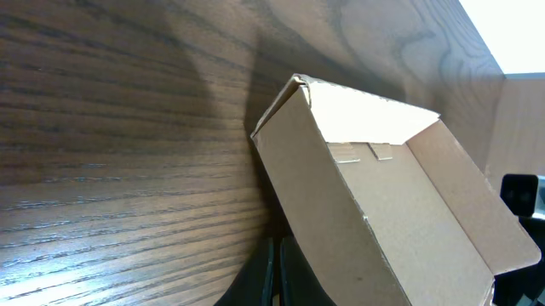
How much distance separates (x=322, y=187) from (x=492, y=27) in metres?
0.54

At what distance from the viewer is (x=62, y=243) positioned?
0.10m

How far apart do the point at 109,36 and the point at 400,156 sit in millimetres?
224

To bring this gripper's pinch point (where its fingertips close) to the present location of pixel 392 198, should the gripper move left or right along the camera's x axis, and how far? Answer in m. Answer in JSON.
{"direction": "right", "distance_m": 0.085}

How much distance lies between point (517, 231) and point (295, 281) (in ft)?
0.83

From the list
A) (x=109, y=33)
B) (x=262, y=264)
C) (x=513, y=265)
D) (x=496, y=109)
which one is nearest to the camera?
(x=262, y=264)

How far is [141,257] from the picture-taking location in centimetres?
11.7

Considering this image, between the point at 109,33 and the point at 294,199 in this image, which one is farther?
the point at 294,199

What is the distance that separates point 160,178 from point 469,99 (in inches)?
22.23

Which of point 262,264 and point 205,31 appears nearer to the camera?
point 262,264

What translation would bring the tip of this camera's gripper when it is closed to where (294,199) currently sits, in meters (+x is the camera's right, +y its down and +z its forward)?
(0.010, -0.013, 0.030)

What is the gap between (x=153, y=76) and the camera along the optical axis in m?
0.11

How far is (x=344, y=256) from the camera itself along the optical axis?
0.355ft

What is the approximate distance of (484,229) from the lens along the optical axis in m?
0.23

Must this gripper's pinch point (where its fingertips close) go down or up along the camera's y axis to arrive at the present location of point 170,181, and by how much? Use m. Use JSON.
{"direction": "up", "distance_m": 0.021}

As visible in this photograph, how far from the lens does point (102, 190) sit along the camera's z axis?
0.337ft

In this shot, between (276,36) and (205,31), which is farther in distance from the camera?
(276,36)

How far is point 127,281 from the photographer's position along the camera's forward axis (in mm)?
114

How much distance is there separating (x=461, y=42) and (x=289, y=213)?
17.07 inches

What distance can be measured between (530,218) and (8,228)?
36.8 centimetres

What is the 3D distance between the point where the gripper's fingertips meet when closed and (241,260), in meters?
0.07

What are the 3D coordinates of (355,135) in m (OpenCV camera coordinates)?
(0.056, -0.012, 0.190)

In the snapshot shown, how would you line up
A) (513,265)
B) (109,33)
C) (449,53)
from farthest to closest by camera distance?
(449,53), (513,265), (109,33)

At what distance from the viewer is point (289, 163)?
126mm

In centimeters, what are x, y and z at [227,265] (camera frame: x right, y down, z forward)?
(-2.6, 6.2, 15.2)

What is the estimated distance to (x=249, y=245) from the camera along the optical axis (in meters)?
0.16

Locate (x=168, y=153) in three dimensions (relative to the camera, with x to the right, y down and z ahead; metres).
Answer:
(-0.046, 0.000, 0.118)
